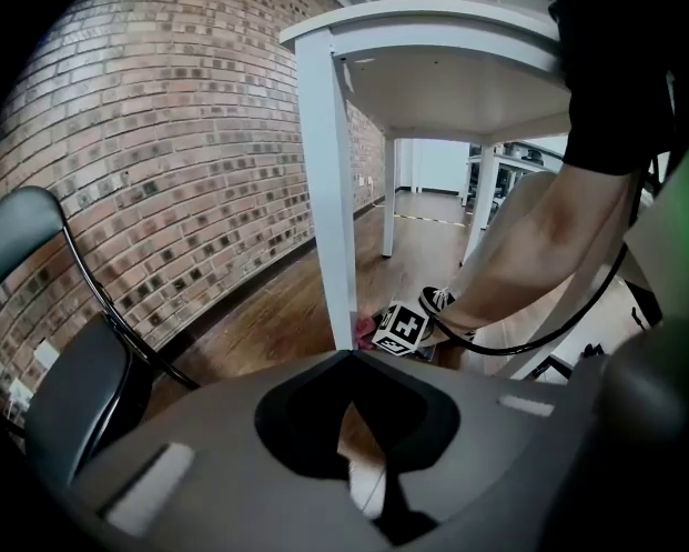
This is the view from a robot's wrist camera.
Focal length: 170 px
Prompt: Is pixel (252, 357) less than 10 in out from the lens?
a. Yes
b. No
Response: b

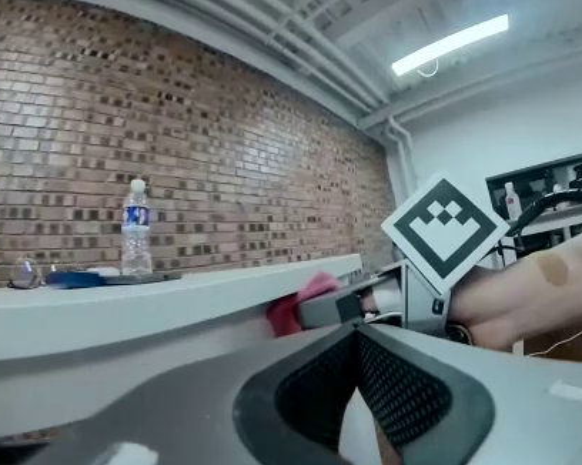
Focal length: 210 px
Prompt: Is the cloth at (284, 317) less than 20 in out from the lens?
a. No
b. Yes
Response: b

